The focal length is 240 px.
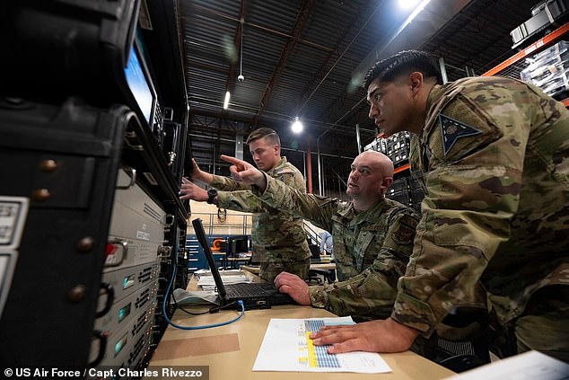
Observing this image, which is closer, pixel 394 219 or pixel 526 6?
pixel 394 219

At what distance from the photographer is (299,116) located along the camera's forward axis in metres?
6.56

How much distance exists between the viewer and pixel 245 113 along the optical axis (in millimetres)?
6348

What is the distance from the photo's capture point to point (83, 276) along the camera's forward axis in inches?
9.8

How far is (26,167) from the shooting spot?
25 cm

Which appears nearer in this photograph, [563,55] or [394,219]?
[394,219]

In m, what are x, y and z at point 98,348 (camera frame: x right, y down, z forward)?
(-0.23, 0.19, 0.30)

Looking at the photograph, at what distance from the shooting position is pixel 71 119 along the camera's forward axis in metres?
0.27

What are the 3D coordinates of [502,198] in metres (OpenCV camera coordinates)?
(0.44, 0.02, 0.48)

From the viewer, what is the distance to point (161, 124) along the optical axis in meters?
0.93

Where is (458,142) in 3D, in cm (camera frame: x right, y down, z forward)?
(40, -11, 56)

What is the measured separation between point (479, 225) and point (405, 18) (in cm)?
343

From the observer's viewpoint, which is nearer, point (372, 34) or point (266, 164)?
point (266, 164)

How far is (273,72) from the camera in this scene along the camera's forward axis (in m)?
5.00

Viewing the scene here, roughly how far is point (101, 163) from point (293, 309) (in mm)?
795

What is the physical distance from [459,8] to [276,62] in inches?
120

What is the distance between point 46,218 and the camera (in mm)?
249

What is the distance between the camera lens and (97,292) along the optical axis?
248 mm

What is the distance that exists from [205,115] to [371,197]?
6302 mm

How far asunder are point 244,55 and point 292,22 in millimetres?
1108

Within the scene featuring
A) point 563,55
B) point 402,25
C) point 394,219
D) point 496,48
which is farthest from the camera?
point 496,48

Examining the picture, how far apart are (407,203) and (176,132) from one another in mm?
2528

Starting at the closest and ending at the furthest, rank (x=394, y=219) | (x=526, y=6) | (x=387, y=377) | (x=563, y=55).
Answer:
1. (x=387, y=377)
2. (x=394, y=219)
3. (x=563, y=55)
4. (x=526, y=6)
